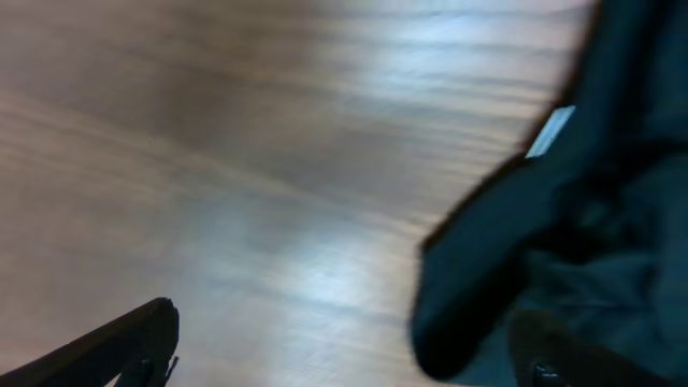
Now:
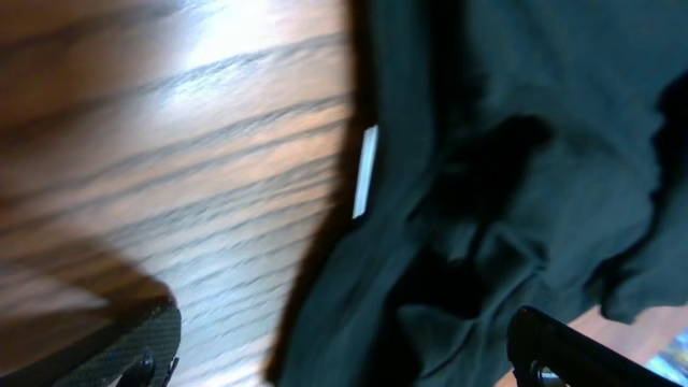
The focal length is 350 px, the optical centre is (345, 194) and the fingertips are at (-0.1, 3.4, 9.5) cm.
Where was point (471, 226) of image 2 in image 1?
[606, 206]
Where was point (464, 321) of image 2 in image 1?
[575, 266]
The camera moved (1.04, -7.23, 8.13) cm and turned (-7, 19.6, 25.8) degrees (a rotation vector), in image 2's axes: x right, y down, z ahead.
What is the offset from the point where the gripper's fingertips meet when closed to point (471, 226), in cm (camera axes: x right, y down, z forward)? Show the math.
In image 1: (606, 206)
Lens distortion: small
Corrected for the turn = (606, 206) rotated by (7, -19.6, -25.8) degrees = (433, 91)
Disparity in y = 91 − 226 = -135 px
Pixels from centre = 91 − 194 = -103 px
Depth = (focal length × move down − pixels from centre × move ahead) ÷ disparity = (350 × (-7.23) − (-103) × 8.13) ÷ (-135) = (-2530.5 − (-837.39)) ÷ (-135) = -1693.11 ÷ (-135) = 12.5 cm
Right of the camera = (x − centre x) × depth ÷ focal length = (471 − 345) × 12.5 ÷ 350 = 4.5 cm
Down from the camera = (y − centre y) × depth ÷ focal length = (226 − 194) × 12.5 ÷ 350 = 1.1 cm
Offset = (right, down, depth) − fingertips = (4.5, 1.1, 12.5) − (-0.1, 3.4, 9.5) = (4.6, -2.3, 3.0) cm
Would closing now pinch that exact spot? no
